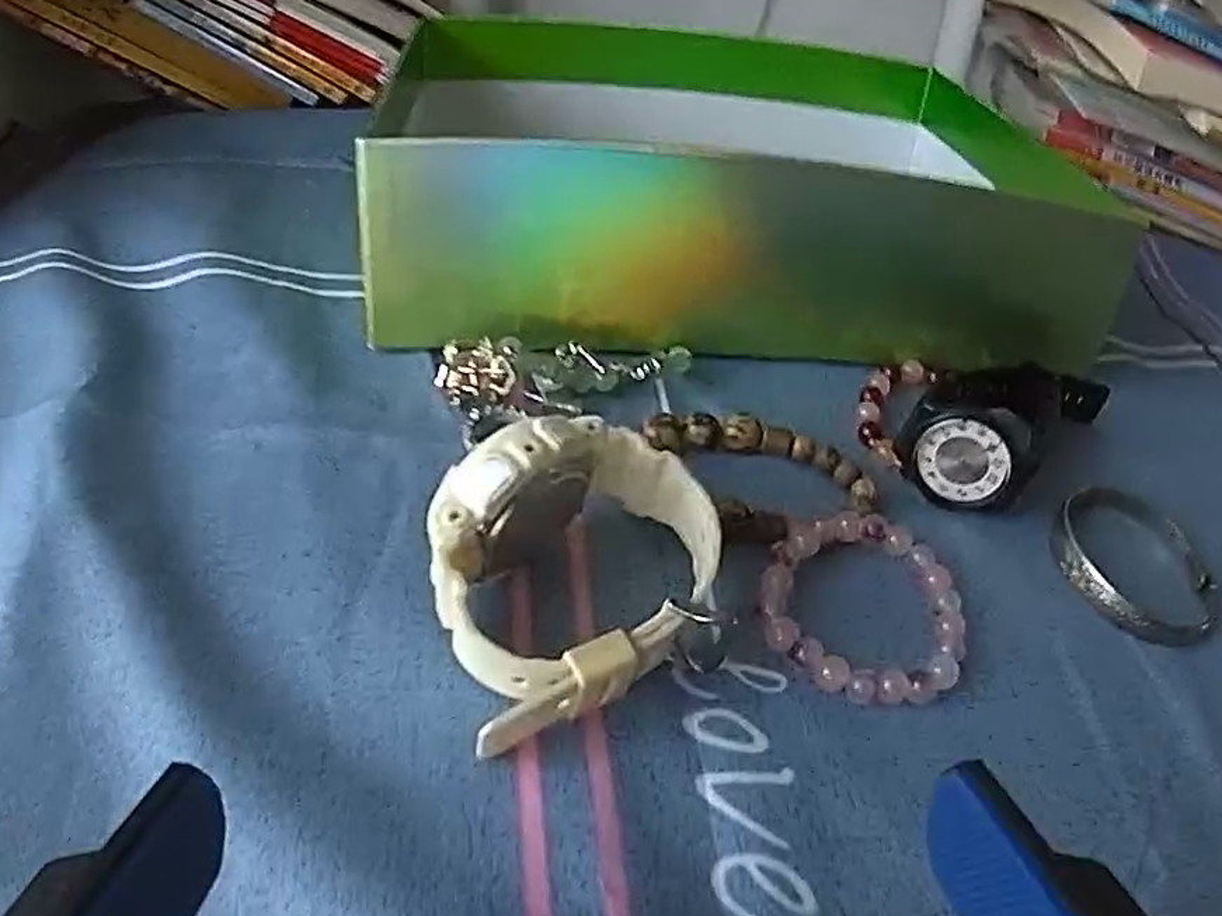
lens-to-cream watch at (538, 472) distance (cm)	18.3
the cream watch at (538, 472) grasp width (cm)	6.5
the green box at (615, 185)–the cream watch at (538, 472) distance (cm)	10.5
